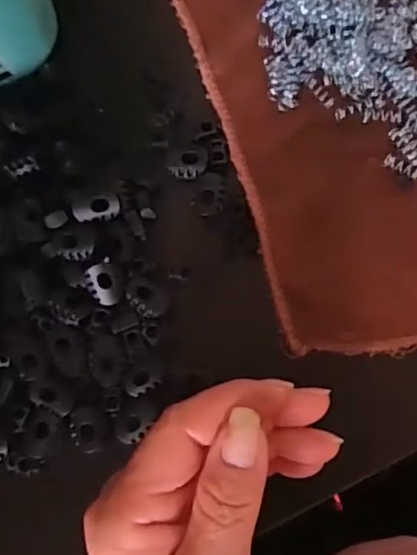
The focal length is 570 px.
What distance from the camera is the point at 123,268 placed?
0.897 feet

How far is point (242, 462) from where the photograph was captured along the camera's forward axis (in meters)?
0.195

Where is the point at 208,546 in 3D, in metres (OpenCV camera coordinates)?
(0.001, 0.089, 0.185)

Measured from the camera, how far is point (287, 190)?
270mm

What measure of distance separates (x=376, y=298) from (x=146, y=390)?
11.6 cm

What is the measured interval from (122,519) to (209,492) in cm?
3.0

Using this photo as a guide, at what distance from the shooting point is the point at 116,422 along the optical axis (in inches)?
10.44

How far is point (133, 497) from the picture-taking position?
19.4cm

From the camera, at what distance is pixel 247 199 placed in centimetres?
27.0

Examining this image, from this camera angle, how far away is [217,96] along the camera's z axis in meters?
0.287

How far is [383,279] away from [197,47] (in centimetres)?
15.1

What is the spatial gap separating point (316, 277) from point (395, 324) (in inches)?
1.73

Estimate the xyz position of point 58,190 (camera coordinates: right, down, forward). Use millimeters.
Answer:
(-69, -41, 280)

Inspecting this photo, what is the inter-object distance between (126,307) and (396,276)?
0.421ft

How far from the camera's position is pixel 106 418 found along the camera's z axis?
265 millimetres

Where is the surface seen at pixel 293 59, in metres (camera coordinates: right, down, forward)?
(0.044, -0.109, 0.281)

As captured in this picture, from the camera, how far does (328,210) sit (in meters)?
0.268
